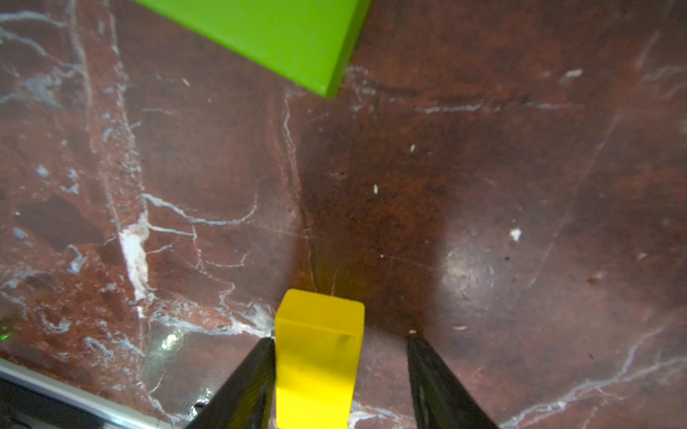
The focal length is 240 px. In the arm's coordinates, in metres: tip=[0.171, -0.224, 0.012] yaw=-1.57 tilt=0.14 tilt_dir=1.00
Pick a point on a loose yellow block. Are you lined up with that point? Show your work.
Loose yellow block: pixel (315, 356)
Spot straight below the gripper: (342, 349)
Gap right in the image ≈ -0.008 m
Gap up in the image ≈ 0.009 m (measured parallel to the ground, though from here the point appears below the landing spot)
Image right, in the arm's axes = (cos(yaw), sin(yaw)) = (cos(-1.57), sin(-1.57)) = (0.001, -1.000)
Image up, in the arm's axes = (-sin(yaw), cos(yaw)) = (1.000, 0.001)
Move = gap right × image right + gap up × image up = -0.008 × (0.001, -1.000) + 0.009 × (1.000, 0.001) = (0.009, 0.008) m
Goal = tip + move = (0.171, -0.224) + (0.009, 0.008) = (0.180, -0.216) m
Distance to move = √(0.009² + 0.008²) = 0.012 m
Lined up (within 0.02 m)? 0.012 < 0.02, so yes
